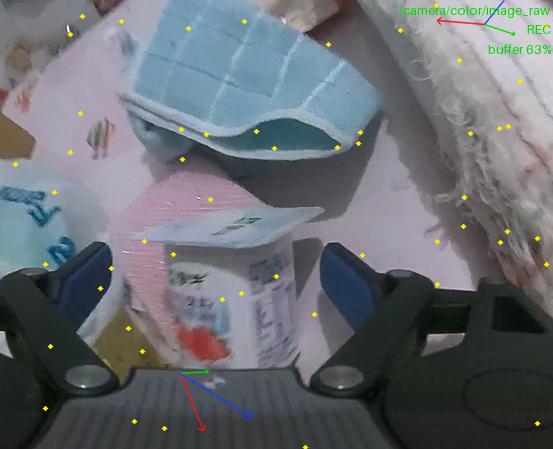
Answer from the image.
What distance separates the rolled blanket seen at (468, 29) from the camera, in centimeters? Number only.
13.0

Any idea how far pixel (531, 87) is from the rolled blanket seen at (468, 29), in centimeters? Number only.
3.3

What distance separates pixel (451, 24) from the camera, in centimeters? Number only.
13.5

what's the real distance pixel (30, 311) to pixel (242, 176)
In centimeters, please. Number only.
18.6

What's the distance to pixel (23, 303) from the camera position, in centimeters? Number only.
7.3

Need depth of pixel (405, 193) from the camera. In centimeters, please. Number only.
18.7

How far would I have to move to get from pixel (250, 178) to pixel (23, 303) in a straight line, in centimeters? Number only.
18.0

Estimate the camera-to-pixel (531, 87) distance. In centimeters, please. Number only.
11.3

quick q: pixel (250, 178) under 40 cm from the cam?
Yes

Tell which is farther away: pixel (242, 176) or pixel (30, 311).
pixel (242, 176)

